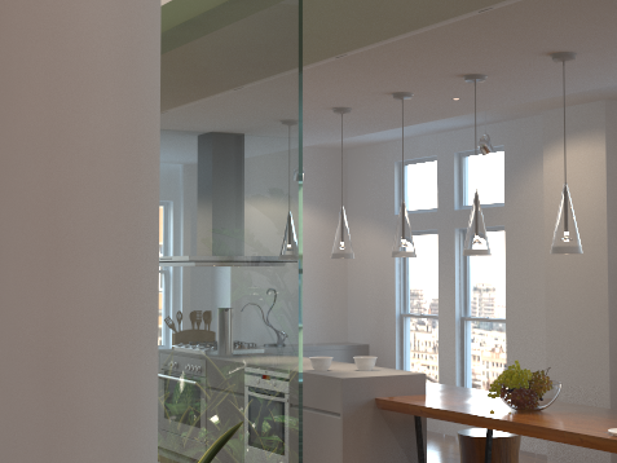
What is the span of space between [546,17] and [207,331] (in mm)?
2204

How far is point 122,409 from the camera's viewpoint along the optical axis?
6.49ft

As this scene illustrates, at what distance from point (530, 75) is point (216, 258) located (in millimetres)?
3292

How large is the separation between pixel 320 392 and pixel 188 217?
3440 mm

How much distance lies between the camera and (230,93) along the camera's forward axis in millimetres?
3415

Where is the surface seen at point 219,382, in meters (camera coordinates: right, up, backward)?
(-0.27, -0.45, -3.45)

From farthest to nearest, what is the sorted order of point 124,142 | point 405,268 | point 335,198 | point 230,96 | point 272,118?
point 335,198
point 405,268
point 230,96
point 272,118
point 124,142

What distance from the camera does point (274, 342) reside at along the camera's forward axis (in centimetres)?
314

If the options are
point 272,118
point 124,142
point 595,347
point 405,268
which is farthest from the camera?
point 405,268

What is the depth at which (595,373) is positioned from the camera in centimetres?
840

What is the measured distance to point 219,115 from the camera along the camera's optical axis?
3486mm

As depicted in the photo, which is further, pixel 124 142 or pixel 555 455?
pixel 555 455

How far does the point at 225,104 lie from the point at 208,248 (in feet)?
1.47

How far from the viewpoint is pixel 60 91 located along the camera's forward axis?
1.95 metres

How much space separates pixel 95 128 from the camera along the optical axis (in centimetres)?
196

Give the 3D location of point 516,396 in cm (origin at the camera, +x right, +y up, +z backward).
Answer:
(110, -87, -604)

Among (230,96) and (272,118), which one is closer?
(272,118)

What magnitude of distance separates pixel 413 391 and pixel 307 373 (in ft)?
2.17

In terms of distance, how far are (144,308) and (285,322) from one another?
1.09 m

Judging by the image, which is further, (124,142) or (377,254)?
(377,254)

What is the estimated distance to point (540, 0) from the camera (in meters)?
4.52

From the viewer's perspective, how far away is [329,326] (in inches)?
459

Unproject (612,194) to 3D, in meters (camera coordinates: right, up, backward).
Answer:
(2.23, 0.27, -8.34)
